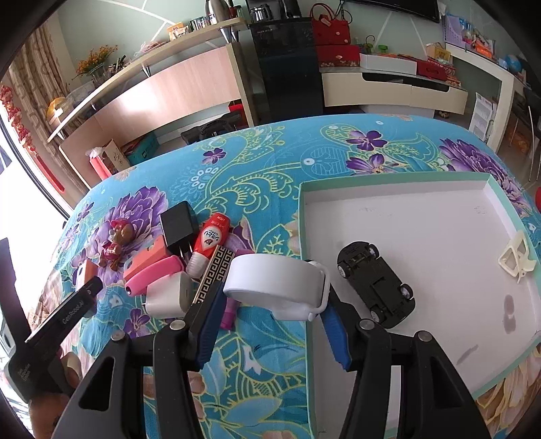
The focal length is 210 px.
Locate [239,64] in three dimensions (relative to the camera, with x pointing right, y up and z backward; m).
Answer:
(-0.140, 0.793, -0.733)

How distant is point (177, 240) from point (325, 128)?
283mm

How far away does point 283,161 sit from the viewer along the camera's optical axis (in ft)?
0.903

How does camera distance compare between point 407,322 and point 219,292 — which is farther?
point 407,322

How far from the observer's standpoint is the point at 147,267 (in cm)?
16.9

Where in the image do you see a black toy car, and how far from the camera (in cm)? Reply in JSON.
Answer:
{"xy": [375, 287], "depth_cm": 13.2}

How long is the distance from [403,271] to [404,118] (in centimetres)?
32.2

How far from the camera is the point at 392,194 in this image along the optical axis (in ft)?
0.676

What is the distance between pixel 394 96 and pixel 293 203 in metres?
1.362

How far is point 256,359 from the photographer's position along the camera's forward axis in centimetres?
14.3

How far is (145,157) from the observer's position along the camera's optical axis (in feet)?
4.346

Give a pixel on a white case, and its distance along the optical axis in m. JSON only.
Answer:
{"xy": [274, 282], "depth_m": 0.087}

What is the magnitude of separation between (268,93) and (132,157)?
1.051m

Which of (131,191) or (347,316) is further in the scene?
(131,191)

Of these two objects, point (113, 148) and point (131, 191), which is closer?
point (131, 191)

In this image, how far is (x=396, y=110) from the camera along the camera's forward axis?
3.519ft

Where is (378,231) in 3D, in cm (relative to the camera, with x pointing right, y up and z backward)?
(10.8, 0.1, -18.6)

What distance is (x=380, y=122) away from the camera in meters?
0.293

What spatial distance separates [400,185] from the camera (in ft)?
0.644

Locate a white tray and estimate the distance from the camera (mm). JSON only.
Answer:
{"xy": [423, 216], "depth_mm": 181}
